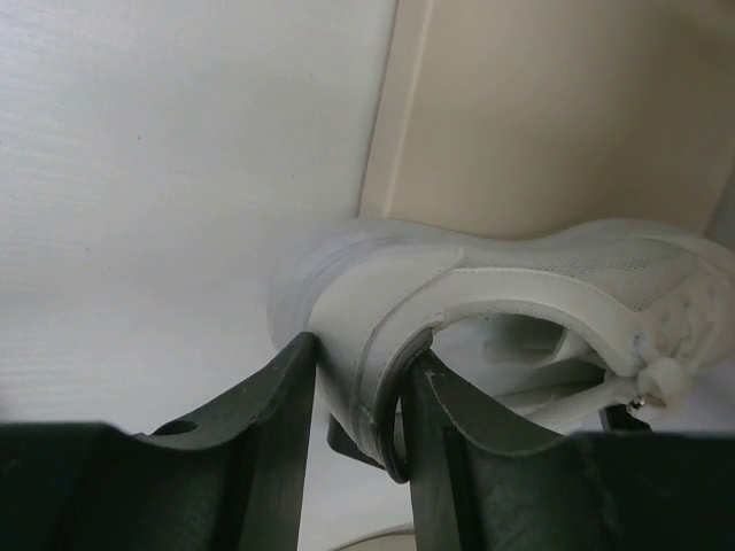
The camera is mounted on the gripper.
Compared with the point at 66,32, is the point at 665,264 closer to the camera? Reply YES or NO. NO.
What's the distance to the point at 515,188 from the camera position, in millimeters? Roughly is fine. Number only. 206
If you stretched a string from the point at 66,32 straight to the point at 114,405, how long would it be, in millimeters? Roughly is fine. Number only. 142
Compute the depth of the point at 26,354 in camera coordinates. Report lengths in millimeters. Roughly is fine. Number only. 169
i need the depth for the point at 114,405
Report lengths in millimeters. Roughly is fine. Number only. 191
